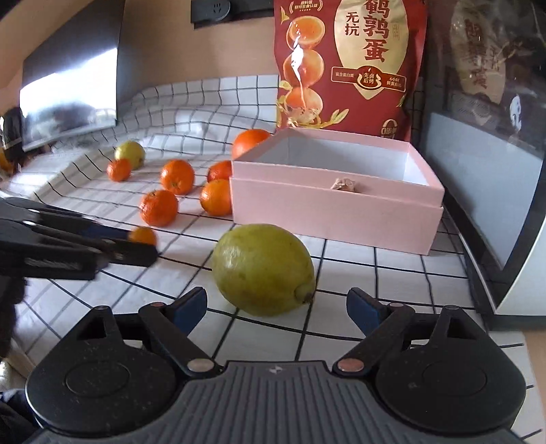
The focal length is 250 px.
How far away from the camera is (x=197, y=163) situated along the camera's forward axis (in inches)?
17.56

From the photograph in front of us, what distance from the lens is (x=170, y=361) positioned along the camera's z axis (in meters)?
0.059

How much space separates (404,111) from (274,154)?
8.53 inches

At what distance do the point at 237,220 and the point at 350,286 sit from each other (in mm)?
134

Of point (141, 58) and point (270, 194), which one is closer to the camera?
point (270, 194)

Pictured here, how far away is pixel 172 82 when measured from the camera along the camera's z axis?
1.733ft

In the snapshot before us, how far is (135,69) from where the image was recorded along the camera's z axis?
52.3 centimetres

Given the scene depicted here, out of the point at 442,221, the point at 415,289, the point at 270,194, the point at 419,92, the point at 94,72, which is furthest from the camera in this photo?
the point at 94,72

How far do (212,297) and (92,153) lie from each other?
0.520 meters

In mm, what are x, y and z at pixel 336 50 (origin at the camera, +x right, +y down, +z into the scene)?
(95, -283, 316)

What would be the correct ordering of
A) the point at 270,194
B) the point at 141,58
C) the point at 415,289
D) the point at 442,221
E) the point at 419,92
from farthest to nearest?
the point at 141,58, the point at 419,92, the point at 442,221, the point at 270,194, the point at 415,289

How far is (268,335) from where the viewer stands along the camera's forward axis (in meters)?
0.151

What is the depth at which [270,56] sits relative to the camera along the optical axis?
1.456 feet

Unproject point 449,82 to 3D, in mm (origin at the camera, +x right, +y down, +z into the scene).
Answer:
(301, -257, 308)

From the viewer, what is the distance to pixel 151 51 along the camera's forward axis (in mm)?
490

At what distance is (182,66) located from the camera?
0.500 m

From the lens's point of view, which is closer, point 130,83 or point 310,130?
point 310,130

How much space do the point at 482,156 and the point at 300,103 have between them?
307 millimetres

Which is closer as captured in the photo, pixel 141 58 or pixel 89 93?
pixel 89 93

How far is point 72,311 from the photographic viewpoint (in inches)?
5.96

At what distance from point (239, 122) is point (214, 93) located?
11.4cm

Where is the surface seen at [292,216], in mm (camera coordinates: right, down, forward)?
(16, -13, 238)

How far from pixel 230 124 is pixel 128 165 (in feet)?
0.739
